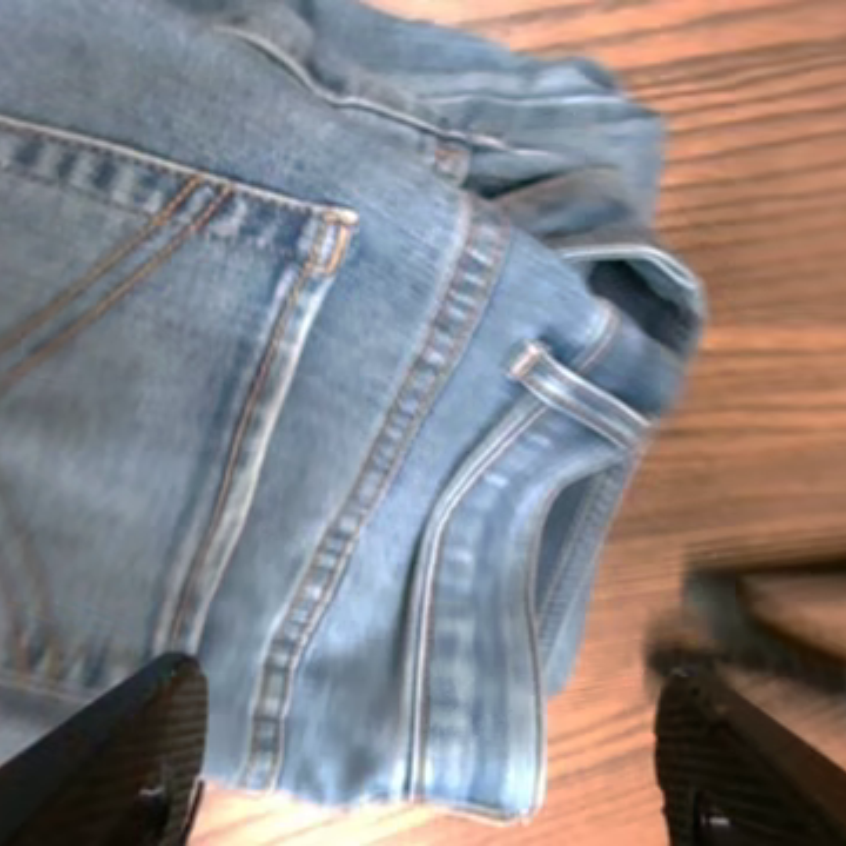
If the back pocket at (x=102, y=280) had to be moved to sit on the centre marker, should it go left or right?
right
To drag the back pocket toward the centre of the photo, which way should it be pulled, right or left?
right
